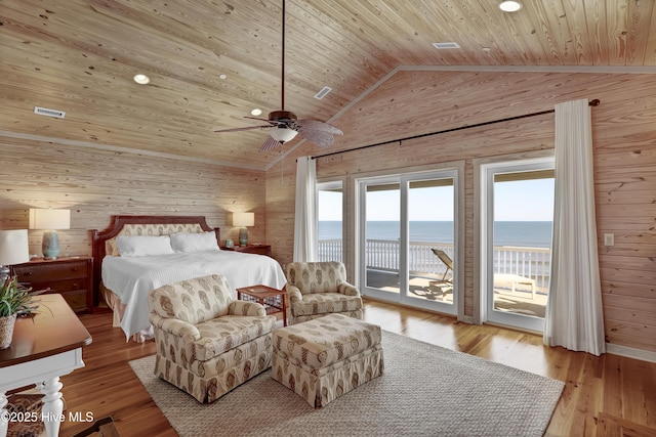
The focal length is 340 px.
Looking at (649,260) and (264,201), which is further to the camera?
(264,201)

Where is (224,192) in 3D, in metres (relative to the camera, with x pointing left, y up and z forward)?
(2.06, 0.51, 6.80)

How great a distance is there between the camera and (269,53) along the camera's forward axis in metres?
4.05

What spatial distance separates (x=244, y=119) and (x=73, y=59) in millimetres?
2237

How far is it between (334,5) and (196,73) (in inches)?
75.6

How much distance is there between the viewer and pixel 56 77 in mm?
3787

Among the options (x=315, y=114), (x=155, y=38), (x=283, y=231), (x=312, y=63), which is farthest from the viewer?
(x=283, y=231)

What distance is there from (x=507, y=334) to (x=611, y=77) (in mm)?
2855

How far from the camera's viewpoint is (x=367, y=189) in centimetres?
562

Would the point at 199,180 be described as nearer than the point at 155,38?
No

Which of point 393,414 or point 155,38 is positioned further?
point 155,38

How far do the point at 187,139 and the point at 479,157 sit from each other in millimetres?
4514

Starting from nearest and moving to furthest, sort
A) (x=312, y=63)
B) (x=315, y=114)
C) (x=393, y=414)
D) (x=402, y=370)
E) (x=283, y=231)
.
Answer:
(x=393, y=414), (x=402, y=370), (x=312, y=63), (x=315, y=114), (x=283, y=231)

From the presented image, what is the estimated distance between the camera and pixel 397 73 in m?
5.04

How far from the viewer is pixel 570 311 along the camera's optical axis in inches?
134

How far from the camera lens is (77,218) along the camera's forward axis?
16.8 feet

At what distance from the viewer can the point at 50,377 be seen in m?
1.46

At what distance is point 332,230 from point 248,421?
4.25 metres

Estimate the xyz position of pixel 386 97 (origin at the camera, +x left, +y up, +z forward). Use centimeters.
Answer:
(-90, 184, 518)

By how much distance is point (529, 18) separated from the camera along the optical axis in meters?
2.75

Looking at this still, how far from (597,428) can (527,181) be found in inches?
104

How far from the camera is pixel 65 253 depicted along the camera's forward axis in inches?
197

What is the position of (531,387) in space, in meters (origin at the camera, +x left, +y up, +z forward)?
(-1.59, -1.32, 2.65)
